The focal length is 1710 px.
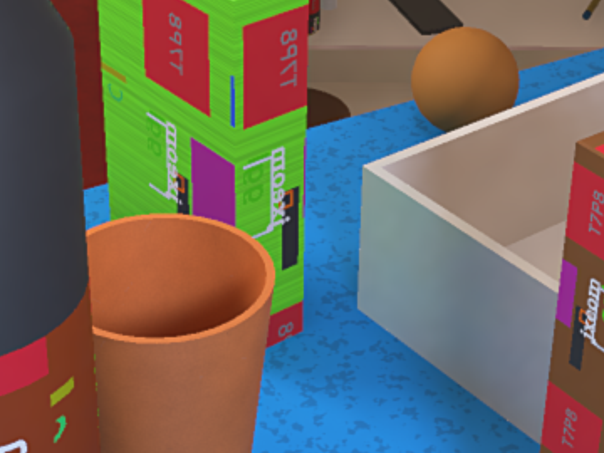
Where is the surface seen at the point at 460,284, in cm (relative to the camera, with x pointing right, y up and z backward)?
(6.5, -2.4, -70.6)

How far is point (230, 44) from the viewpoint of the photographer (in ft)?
2.162

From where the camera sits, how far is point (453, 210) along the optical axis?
0.779m

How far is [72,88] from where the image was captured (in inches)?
18.83

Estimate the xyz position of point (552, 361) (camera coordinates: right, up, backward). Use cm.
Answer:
(8.0, -4.3, -54.6)

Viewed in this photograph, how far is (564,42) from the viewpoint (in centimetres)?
250.6

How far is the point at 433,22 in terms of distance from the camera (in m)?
2.538

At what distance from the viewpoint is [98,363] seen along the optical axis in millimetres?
572

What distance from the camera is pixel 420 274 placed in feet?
2.386

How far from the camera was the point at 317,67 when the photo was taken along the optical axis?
285.8cm

